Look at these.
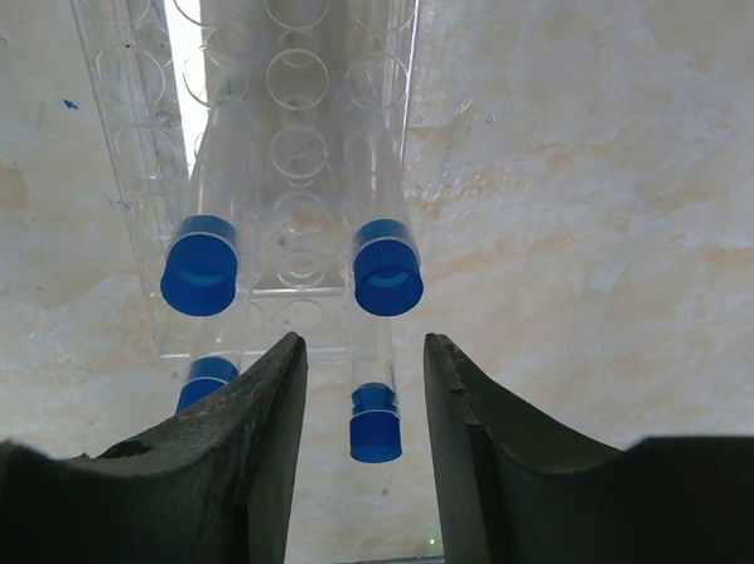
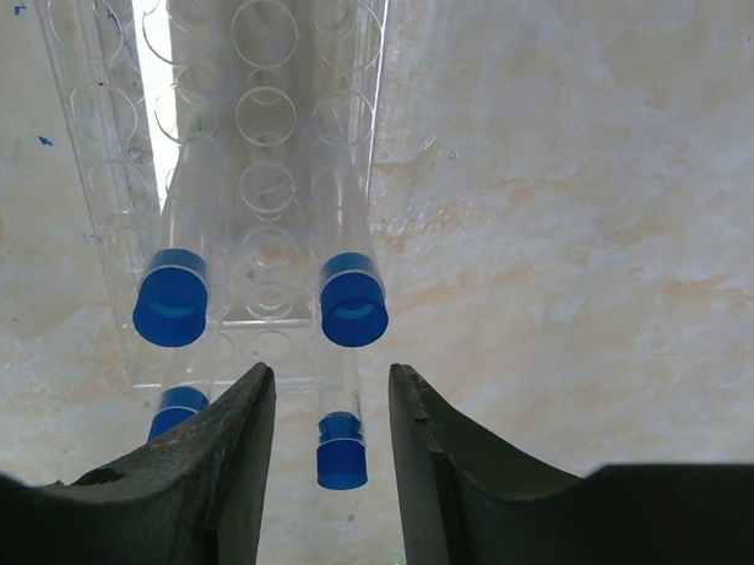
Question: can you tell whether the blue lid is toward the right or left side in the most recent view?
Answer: Left.

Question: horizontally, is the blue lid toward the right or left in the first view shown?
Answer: Left.

